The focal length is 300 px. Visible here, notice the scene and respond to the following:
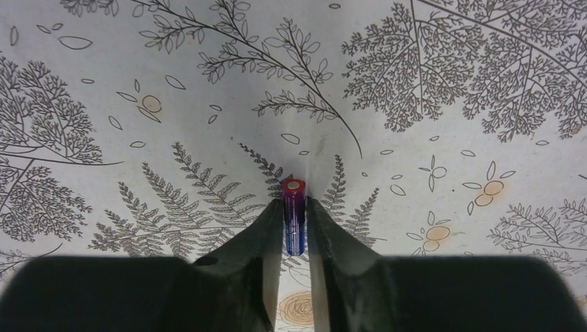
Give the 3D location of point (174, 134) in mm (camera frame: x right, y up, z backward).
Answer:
(-52, 15, -129)

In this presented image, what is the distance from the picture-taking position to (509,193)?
0.493ft

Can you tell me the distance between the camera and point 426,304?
3.4 centimetres

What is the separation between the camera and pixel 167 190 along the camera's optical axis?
0.475ft

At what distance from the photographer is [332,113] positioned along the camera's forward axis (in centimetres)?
12.5

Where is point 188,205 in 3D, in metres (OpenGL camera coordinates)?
(-0.054, -0.018, -0.150)

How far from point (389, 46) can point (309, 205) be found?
7.8cm

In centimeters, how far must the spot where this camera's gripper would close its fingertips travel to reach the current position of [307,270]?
5.3

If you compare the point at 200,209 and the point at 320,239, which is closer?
the point at 320,239

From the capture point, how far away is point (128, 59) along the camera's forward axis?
112 millimetres

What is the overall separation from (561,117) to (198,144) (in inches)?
6.25

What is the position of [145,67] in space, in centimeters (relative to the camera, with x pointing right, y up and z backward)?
(-5.8, 3.9, -11.3)

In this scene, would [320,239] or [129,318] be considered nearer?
[129,318]

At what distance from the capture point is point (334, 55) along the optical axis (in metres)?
0.112

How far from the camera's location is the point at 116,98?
4.71 inches

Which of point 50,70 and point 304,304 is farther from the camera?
point 304,304

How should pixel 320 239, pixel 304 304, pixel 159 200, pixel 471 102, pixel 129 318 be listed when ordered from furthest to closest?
pixel 304 304 > pixel 159 200 > pixel 471 102 > pixel 320 239 > pixel 129 318

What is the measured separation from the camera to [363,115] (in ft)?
0.413

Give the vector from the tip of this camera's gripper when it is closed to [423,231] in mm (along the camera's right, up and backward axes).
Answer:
(71, -16, -14)

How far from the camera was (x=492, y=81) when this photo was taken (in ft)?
0.391

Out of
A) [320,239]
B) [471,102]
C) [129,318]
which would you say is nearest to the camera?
[129,318]

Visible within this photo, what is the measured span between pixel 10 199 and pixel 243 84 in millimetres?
132

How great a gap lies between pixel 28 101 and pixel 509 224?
0.774 feet

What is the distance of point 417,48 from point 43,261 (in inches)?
4.77

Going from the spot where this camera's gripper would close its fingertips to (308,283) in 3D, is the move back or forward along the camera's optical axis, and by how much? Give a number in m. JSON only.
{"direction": "forward", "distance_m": 0.036}

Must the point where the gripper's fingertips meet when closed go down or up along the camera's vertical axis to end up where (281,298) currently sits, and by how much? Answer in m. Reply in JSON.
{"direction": "down", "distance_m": 0.066}

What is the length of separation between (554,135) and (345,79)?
0.100m
